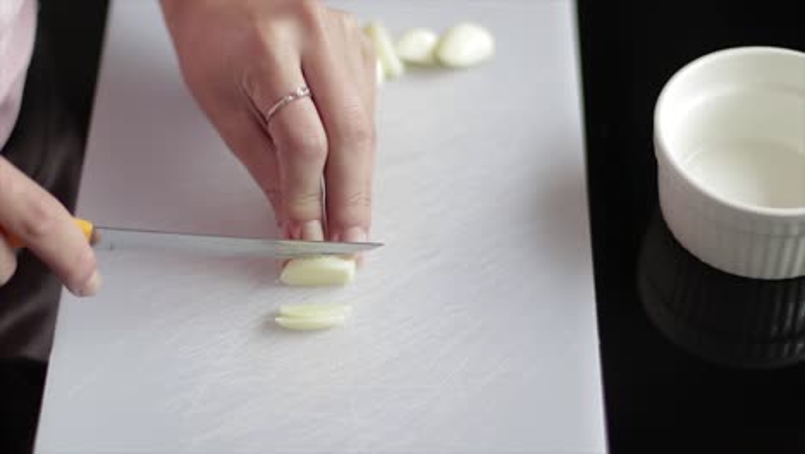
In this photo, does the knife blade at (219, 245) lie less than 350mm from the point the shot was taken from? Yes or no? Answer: No
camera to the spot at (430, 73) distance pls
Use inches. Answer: Approx. 28.8in
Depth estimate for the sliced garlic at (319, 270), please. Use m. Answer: Approx. 0.663m
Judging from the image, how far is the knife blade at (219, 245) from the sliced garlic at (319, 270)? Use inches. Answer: Approx. 1.5in
